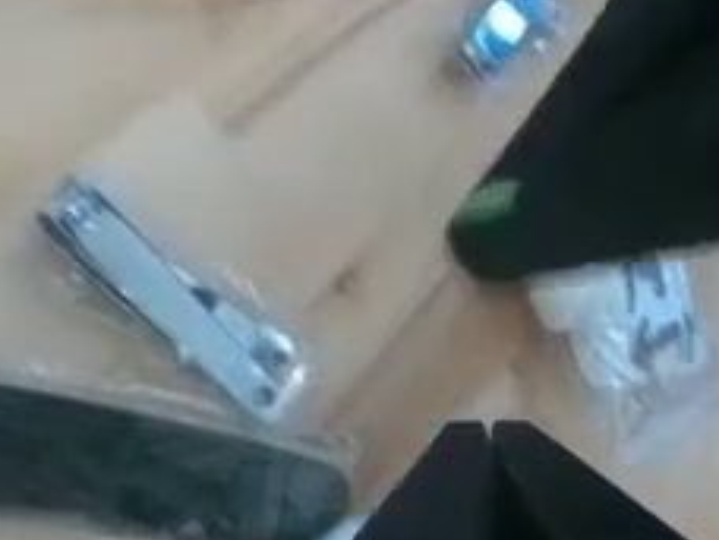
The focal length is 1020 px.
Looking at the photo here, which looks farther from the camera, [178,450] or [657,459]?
[657,459]

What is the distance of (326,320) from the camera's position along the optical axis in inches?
11.77

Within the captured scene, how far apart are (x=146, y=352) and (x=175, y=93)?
77 mm

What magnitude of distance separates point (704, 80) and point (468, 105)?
219 millimetres

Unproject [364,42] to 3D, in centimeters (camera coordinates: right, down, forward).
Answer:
(0.2, -7.5, 34.2)

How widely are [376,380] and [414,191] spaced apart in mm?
68

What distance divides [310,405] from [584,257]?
0.455ft

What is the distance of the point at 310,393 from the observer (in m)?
0.288

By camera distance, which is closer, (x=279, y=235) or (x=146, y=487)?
(x=146, y=487)

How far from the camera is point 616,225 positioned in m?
0.157

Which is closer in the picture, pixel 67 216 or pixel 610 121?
pixel 610 121

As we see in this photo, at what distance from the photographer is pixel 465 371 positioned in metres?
0.323

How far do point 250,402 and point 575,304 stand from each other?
0.118m

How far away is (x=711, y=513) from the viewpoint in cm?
37.0

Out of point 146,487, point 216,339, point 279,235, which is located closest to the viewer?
point 146,487

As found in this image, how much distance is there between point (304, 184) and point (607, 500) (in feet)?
0.769

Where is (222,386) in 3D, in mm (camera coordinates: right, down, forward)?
(-36, 31, 272)

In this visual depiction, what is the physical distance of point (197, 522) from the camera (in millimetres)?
256

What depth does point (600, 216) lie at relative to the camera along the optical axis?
156 mm

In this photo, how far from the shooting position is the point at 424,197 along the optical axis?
0.335 metres

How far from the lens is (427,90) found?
352 millimetres

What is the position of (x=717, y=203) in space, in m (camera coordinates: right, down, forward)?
(0.055, -0.010, 0.154)

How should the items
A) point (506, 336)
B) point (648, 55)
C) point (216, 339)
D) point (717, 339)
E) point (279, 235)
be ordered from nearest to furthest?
1. point (648, 55)
2. point (216, 339)
3. point (279, 235)
4. point (506, 336)
5. point (717, 339)
